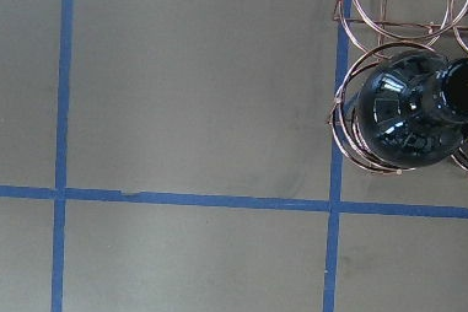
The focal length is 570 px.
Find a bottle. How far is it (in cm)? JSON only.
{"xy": [417, 100], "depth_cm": 32.5}
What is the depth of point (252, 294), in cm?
50.9
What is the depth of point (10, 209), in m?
0.505
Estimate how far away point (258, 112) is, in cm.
49.9
